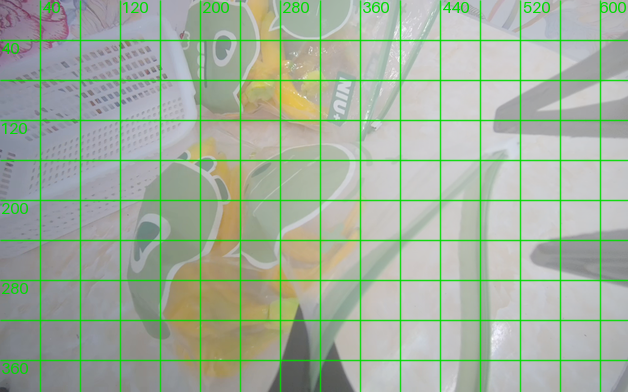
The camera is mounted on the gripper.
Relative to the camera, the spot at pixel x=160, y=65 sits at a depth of 0.378 m.
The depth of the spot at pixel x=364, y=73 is 0.291 m.
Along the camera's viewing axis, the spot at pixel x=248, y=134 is 0.362 m out.
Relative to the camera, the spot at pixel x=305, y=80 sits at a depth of 0.301 m.
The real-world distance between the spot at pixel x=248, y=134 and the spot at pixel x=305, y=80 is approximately 0.126 m.
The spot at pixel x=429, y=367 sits 0.213 m from the camera.
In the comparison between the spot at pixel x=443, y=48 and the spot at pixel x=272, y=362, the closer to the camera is the spot at pixel x=272, y=362.
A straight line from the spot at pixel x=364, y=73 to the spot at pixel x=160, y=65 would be 0.344 m long.
